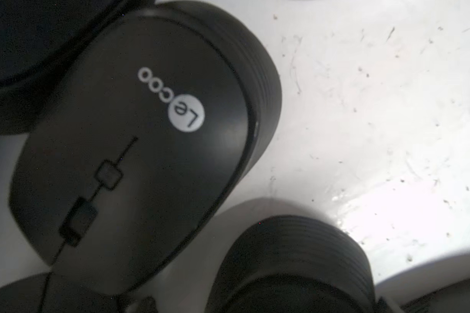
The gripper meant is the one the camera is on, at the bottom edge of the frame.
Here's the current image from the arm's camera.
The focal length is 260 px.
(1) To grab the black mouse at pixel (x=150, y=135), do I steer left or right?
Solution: Left.
